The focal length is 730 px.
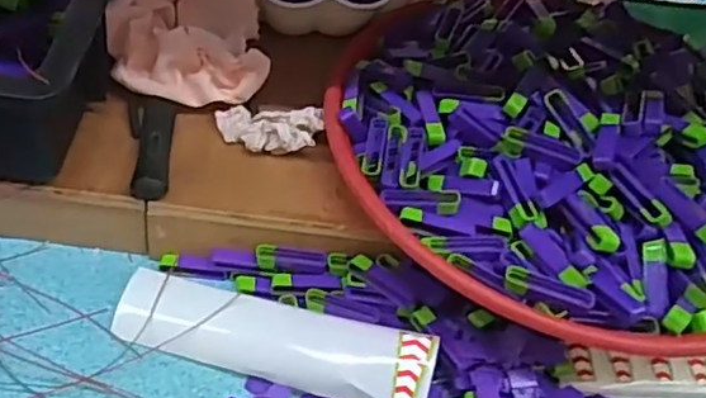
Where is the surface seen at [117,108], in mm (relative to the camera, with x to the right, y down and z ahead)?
(-165, -63, 491)

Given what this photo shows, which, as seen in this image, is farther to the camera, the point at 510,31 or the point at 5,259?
the point at 510,31

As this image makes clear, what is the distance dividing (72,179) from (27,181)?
0.028 metres

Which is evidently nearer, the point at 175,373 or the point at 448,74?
the point at 175,373

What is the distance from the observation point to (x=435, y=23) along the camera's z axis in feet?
1.802

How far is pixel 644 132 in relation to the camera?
19.13 inches

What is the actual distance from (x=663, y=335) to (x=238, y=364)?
0.235 m

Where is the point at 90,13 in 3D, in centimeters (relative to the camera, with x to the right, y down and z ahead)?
(-15.4, -10.9, 40.9)

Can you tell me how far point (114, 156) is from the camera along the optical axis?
1.514 ft

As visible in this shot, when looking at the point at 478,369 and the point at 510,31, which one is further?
the point at 510,31

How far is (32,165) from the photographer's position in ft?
1.393

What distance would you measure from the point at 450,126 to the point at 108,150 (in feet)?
0.733

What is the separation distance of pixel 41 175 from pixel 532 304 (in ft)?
0.985

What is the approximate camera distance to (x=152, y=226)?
1.518 feet

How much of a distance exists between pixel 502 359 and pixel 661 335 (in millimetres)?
85

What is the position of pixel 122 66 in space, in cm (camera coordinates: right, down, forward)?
(-15.9, -9.1, 48.2)

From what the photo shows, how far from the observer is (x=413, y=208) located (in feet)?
1.474

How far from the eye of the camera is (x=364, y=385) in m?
0.430

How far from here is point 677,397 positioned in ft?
1.605

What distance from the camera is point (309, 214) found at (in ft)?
1.525

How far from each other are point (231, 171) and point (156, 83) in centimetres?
8.2
